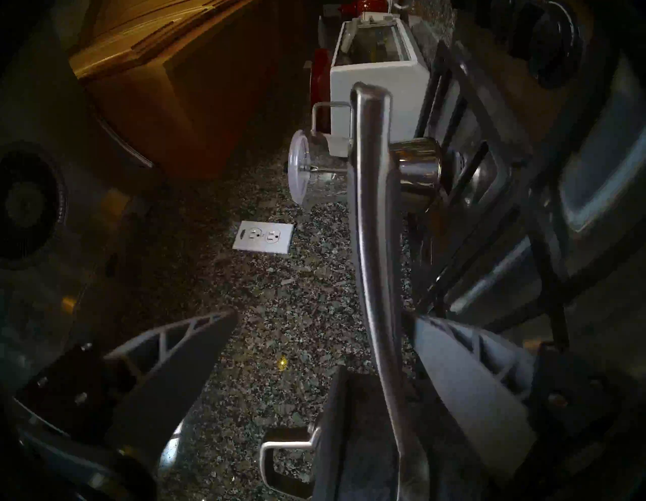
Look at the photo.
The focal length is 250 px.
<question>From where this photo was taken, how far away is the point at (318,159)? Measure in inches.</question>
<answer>12 inches</answer>
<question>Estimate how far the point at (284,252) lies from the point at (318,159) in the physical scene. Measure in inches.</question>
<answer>8 inches</answer>
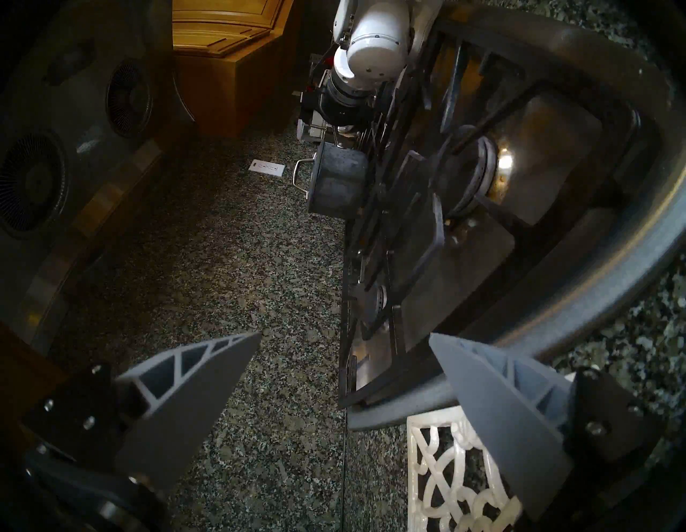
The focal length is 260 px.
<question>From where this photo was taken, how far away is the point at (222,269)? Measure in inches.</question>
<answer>23 inches</answer>
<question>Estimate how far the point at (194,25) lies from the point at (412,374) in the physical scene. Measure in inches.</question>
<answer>68 inches</answer>
